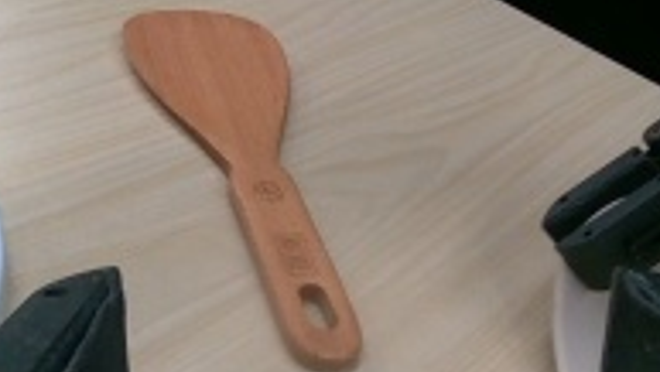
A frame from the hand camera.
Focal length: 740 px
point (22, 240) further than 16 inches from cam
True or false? False.
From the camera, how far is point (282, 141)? 12.2 inches.
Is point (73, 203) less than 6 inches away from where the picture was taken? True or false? False.
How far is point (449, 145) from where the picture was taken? 13.5 inches.
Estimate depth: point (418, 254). 10.8 inches.
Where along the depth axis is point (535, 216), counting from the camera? 12.3 inches.
